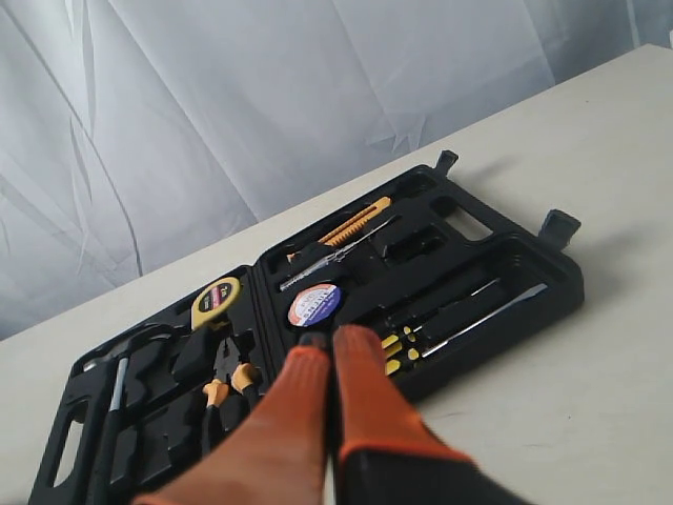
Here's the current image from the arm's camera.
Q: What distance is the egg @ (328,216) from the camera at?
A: Not in view
Q: At which pixel can you see the open case, and how far away, in metres?
A: (547,295), 0.327 meters
